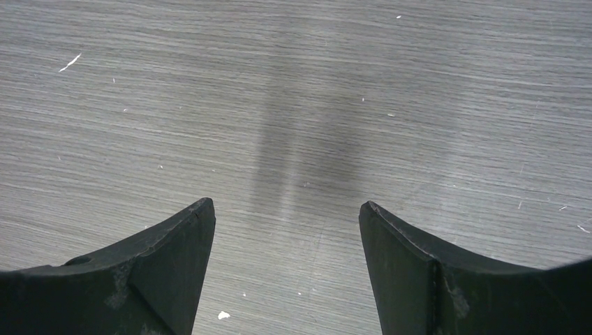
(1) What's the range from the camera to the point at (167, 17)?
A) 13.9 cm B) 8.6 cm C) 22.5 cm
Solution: C)
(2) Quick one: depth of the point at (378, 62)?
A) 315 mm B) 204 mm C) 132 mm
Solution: B)
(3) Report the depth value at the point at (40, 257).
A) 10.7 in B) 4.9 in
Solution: A)
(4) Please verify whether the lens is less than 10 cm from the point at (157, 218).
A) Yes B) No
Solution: B)
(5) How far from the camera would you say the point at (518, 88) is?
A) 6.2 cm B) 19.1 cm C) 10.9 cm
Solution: B)
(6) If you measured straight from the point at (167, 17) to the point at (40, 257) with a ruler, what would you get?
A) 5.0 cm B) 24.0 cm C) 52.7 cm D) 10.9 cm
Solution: B)
